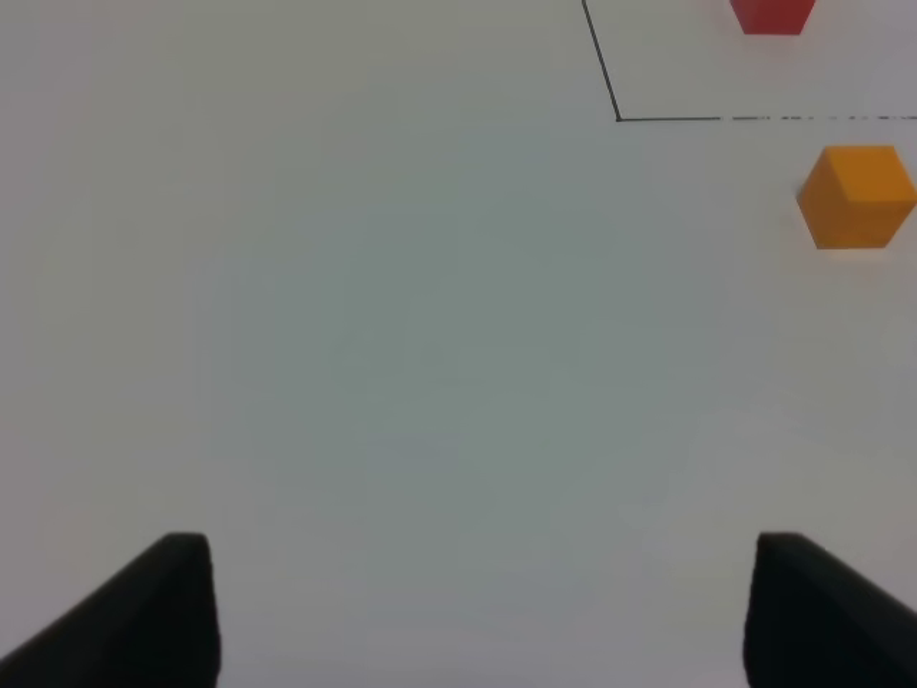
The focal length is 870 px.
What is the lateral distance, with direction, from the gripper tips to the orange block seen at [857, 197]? right 20.3 cm
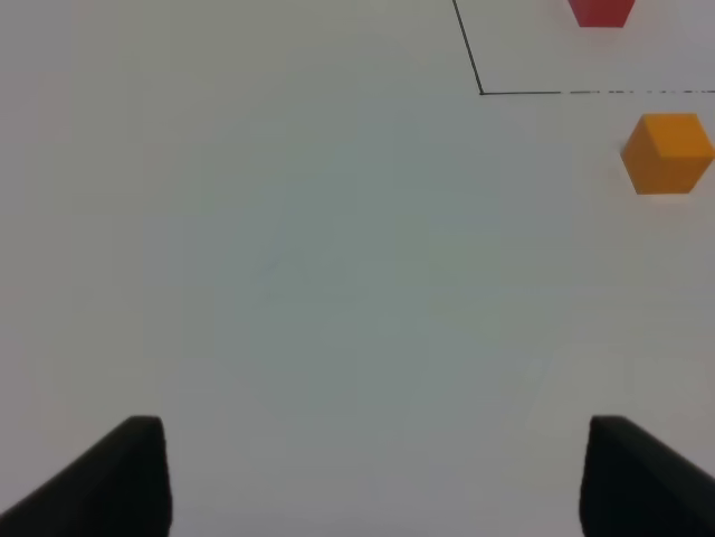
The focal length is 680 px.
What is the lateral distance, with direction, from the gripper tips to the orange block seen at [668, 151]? right 20.4 cm
